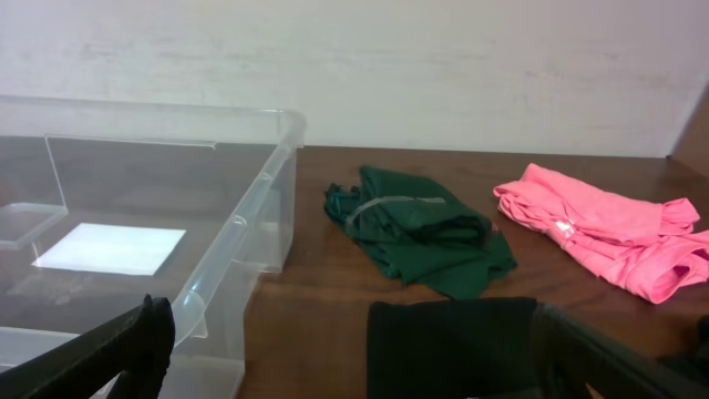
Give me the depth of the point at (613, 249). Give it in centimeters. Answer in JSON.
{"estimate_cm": 36.6}

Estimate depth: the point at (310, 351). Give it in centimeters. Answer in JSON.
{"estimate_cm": 28.0}

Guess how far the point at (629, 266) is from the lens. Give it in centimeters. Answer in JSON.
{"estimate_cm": 35.2}

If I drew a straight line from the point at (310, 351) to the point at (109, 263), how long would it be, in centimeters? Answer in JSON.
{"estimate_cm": 22.3}

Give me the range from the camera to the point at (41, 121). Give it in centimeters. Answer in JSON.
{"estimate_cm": 36.6}

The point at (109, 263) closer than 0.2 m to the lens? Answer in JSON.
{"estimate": false}

